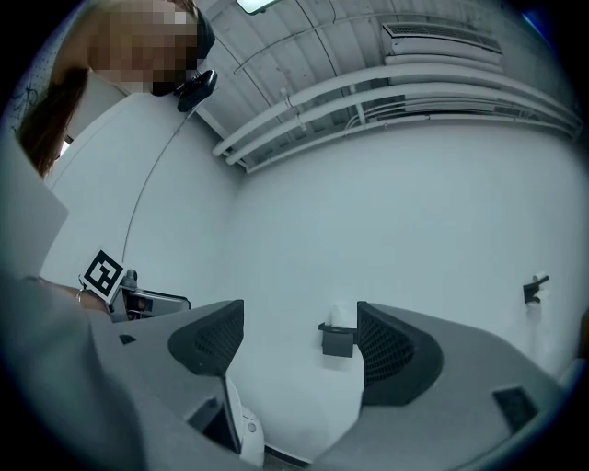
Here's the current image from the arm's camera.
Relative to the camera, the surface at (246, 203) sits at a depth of 127.0 cm.
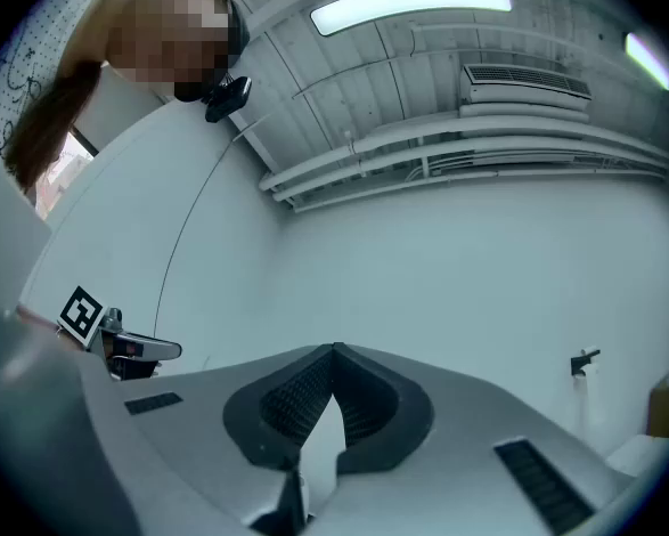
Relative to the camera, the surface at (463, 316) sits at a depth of 74.3 cm.
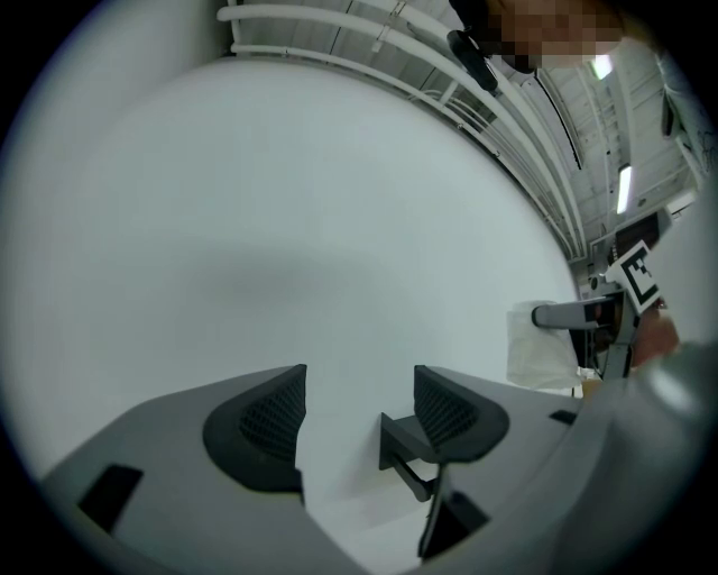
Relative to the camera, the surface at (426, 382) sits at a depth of 7.5 cm.
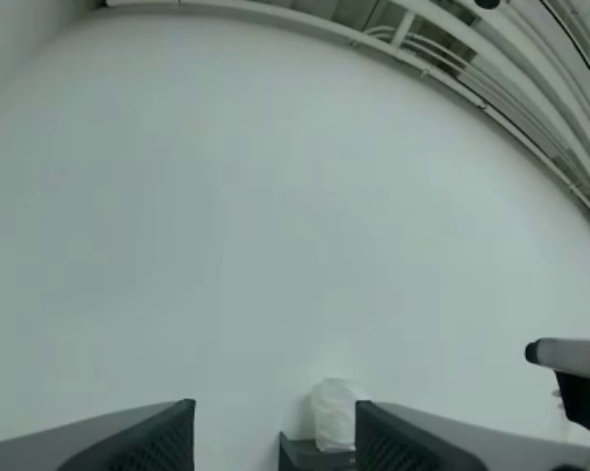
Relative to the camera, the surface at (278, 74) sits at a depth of 69.3 cm.
